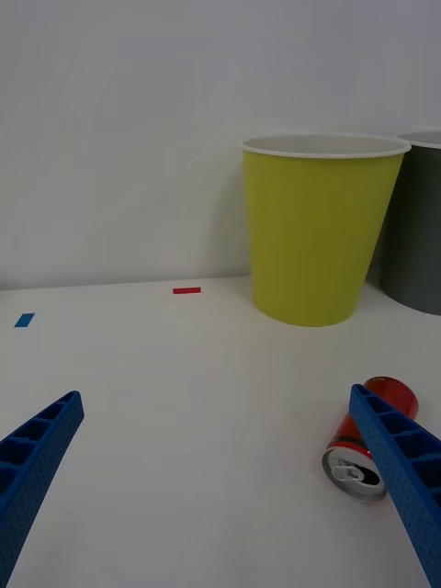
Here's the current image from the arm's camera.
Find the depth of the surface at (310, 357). 44.5 cm
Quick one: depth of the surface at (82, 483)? 30.2 cm
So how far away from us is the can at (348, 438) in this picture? 28.7 cm
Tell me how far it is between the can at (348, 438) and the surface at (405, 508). 20.1 cm
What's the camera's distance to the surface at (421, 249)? 49.5 cm
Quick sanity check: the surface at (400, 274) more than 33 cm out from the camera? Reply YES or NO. YES
